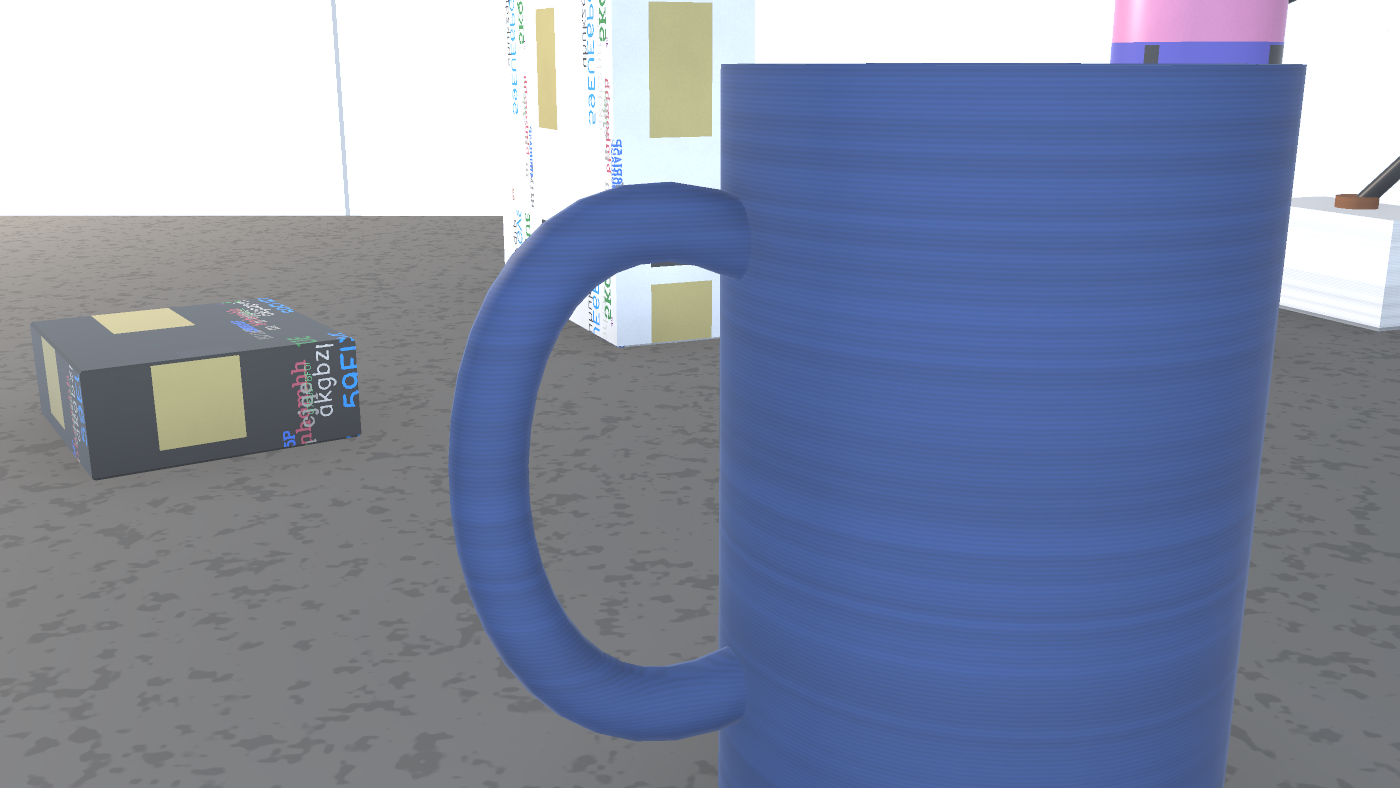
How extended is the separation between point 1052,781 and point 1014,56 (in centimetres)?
361.3

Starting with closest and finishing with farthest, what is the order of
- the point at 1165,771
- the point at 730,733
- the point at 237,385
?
the point at 1165,771
the point at 730,733
the point at 237,385

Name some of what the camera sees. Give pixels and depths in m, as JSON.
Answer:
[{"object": "mug", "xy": [934, 422], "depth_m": 0.143}]

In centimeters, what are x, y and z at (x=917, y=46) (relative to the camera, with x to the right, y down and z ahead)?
(59.0, -94.3, 349.4)

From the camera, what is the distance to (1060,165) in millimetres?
133

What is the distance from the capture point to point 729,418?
0.553 ft

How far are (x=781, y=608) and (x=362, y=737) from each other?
0.090 metres

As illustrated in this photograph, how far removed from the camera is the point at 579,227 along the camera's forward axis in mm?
150

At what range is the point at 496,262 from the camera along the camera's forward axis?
71.5 cm

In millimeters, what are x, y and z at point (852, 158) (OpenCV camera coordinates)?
(17, -26, 141)

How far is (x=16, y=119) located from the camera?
326.1cm

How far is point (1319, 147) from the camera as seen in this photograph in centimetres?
370.8

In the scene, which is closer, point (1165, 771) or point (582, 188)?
point (1165, 771)

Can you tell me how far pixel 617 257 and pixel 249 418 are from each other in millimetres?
244

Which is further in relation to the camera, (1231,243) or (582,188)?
(582,188)

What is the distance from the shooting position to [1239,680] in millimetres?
234

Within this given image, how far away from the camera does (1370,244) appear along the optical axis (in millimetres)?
531
